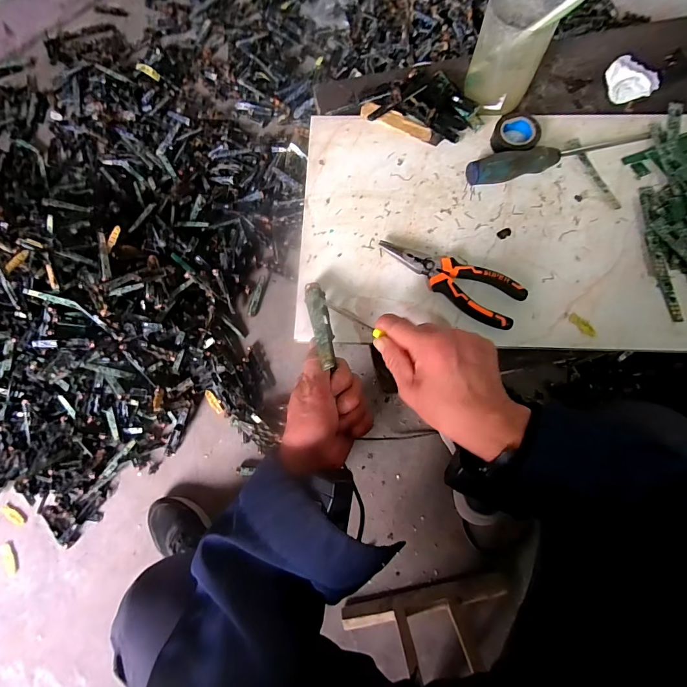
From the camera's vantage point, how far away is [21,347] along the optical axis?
691 millimetres

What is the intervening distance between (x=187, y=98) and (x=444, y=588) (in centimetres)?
130.5

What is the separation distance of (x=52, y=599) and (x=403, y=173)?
0.973 metres

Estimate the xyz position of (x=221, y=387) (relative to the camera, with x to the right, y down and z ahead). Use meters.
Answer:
(-0.261, 0.095, 0.786)

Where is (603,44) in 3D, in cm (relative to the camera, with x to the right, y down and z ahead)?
(34.0, -39.2, 48.2)

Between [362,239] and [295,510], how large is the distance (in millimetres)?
284

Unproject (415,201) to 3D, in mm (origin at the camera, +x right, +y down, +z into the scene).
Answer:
(83, -164, 425)

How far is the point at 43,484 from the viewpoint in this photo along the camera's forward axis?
2.426 feet

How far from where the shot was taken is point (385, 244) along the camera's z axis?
1.320 ft

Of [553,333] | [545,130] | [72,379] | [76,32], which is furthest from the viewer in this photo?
[76,32]

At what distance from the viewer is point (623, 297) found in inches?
15.35

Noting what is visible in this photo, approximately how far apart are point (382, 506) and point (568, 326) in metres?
0.520

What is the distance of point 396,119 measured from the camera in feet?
1.458

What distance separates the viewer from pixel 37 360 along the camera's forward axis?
70.6cm

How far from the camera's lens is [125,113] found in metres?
0.966

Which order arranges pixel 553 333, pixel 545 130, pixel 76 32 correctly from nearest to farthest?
pixel 553 333 → pixel 545 130 → pixel 76 32

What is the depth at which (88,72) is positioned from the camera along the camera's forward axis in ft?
3.236

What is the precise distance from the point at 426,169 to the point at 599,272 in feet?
0.730

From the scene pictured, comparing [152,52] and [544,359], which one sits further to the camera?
[152,52]

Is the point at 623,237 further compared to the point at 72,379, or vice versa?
the point at 72,379

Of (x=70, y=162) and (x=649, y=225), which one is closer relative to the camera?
(x=649, y=225)

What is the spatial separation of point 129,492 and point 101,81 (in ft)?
3.420

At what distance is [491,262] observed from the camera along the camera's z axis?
1.323 feet
